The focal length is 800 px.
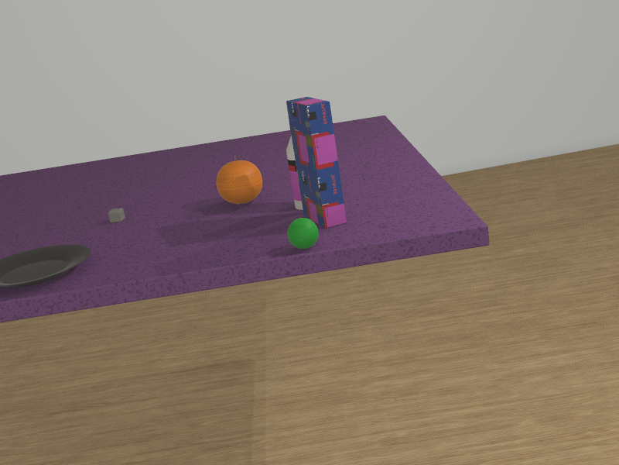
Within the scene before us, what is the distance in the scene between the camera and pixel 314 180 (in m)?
1.18

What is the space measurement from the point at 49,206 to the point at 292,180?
1.901 ft

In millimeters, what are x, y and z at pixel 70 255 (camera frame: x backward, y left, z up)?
(-1219, 364, -35)

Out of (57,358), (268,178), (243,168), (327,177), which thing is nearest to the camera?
(327,177)

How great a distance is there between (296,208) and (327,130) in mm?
199

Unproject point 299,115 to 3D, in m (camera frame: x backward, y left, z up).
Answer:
(-1.170, 0.014, 0.171)

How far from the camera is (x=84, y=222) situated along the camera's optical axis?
143.5 centimetres

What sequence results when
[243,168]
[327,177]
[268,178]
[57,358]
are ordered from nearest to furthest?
1. [327,177]
2. [243,168]
3. [268,178]
4. [57,358]

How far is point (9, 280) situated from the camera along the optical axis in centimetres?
116.3

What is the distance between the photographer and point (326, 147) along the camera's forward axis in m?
1.16

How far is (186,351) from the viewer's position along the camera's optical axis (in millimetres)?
2576

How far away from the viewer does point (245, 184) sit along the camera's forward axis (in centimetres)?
135.8

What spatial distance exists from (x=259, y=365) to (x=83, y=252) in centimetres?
126.5

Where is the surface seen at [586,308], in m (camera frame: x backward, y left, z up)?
(-2.445, -0.843, -0.230)

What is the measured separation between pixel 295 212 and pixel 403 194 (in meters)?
0.18

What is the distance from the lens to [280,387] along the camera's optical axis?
2.25 m

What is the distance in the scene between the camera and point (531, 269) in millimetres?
2802

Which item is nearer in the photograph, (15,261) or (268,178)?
(15,261)

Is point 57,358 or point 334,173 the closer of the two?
point 334,173

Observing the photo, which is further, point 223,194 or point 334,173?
point 223,194

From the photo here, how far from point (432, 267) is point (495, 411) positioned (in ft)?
3.40

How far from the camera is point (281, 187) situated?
1.47 metres

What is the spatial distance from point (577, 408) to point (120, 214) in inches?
47.26
